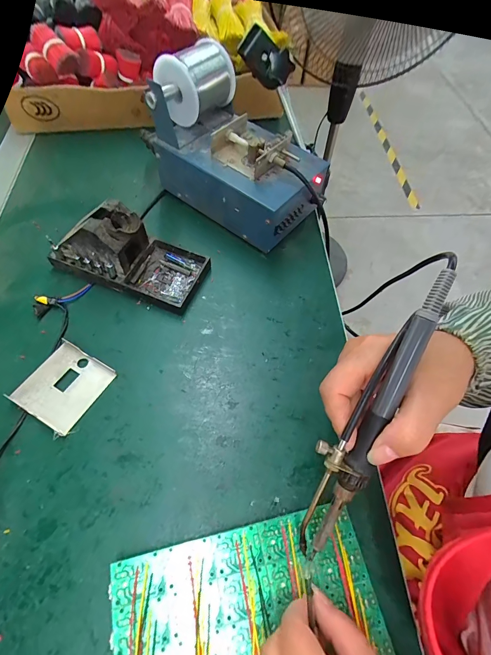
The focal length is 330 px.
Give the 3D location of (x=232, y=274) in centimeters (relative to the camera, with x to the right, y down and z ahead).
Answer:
(-1.5, -6.3, 38.4)

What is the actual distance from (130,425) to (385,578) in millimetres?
237

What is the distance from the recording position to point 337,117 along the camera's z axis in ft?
3.679

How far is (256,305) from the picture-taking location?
1.199 feet

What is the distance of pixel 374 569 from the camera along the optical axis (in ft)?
0.822

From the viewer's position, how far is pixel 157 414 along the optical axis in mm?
299

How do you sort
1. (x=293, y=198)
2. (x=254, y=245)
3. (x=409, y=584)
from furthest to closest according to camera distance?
(x=254, y=245) → (x=293, y=198) → (x=409, y=584)

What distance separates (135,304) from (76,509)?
0.196 meters

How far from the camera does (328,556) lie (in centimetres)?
24.1

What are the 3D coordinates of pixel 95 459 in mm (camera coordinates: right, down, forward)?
(-127, 112, 277)

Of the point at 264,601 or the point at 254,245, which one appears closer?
the point at 264,601

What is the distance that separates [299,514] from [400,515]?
0.429ft

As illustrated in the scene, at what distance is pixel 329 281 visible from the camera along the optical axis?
1.269 ft

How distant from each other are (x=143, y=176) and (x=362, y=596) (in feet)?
1.703

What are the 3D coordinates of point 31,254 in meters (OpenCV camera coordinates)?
(-0.249, -0.085, 0.380)

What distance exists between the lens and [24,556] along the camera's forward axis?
242mm

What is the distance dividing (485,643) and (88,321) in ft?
1.323

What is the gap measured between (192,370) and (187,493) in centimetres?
10.8

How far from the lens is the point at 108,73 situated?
1.580 feet

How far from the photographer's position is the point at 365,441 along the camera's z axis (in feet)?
0.685

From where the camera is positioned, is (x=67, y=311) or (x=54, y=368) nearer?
(x=54, y=368)

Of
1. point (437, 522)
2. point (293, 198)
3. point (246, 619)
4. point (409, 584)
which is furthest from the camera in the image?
point (293, 198)

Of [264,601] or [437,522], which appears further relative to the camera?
[437,522]
